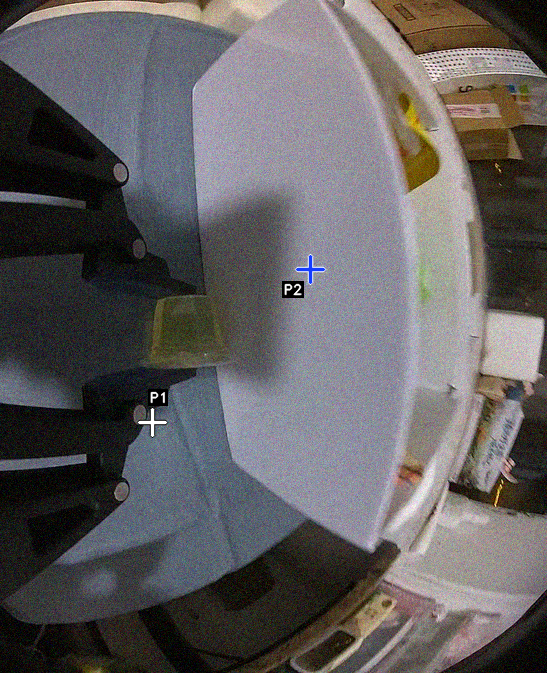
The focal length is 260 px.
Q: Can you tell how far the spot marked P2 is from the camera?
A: Its depth is about 3.2 inches.
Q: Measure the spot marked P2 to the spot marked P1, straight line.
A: ~4.8 inches
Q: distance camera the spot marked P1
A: Estimated at 5.5 inches.
